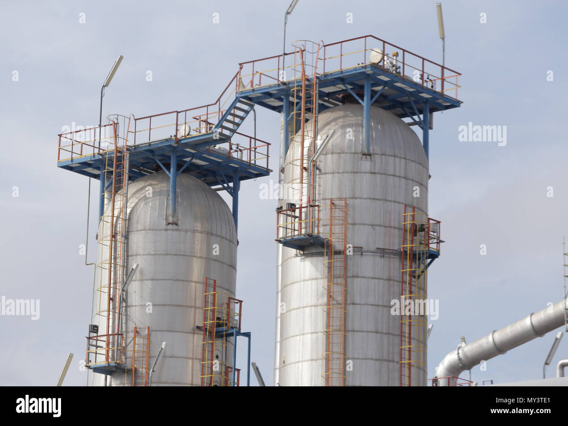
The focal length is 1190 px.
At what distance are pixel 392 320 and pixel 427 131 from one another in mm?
9402

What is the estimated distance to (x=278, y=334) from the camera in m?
54.8

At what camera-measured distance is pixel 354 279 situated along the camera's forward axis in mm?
49127

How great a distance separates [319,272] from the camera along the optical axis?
1951 inches

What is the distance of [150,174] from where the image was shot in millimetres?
61559

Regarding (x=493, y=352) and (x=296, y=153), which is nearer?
(x=296, y=153)

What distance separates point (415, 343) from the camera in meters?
49.5

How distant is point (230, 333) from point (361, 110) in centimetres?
1257

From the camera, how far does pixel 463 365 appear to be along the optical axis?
65881 millimetres

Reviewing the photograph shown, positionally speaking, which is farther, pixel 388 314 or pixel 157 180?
pixel 157 180

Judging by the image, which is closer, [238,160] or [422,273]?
[422,273]

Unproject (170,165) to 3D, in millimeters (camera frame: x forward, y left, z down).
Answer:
(60216, 5743, -2376)

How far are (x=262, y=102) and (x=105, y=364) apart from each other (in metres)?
14.1

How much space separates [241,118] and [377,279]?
11.5m

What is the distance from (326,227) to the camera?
4981cm

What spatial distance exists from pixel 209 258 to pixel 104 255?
5160mm

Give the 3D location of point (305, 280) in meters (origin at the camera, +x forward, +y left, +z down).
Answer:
(49.97, -0.92, 2.83)

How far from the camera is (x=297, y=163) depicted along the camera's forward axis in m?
51.6

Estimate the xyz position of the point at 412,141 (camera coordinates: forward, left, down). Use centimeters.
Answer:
(5225, -565, -314)

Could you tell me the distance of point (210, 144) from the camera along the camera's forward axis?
57467mm
